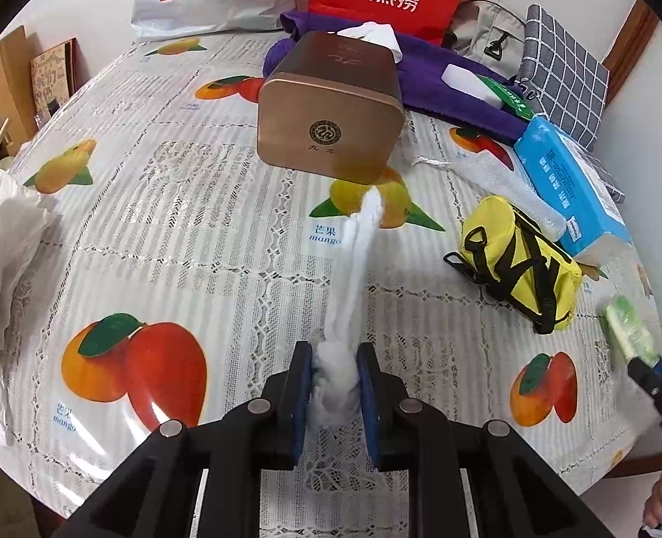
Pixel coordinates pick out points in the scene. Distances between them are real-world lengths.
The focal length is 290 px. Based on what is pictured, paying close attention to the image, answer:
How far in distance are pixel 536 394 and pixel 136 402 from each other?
221mm

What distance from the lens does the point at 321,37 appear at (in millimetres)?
171

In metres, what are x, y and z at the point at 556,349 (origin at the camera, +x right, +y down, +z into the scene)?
(0.162, 0.056, 0.155)

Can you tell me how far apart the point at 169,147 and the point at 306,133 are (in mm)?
102

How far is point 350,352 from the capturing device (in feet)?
0.388

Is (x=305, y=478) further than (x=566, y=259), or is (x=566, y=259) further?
(x=566, y=259)

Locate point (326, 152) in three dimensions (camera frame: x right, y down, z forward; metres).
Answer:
(-0.003, -0.070, 0.165)

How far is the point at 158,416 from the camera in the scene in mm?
97

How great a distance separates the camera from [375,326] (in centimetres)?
13.9

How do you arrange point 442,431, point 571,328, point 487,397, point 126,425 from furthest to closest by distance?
point 571,328 > point 487,397 > point 126,425 > point 442,431

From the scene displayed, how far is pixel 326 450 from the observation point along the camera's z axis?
106 millimetres

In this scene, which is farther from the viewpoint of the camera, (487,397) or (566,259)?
(566,259)

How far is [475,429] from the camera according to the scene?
0.069m

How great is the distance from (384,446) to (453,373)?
0.084 meters

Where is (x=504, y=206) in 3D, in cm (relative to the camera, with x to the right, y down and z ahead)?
(11.7, -4.3, 16.6)

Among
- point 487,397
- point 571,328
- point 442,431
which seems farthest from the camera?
point 571,328

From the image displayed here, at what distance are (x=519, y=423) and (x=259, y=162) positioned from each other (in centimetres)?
23.0

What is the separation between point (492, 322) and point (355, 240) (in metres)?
0.097

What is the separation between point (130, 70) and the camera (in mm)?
222

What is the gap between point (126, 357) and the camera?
10.5 centimetres

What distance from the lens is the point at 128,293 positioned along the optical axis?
11.8 centimetres

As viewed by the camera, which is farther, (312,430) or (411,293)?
(411,293)
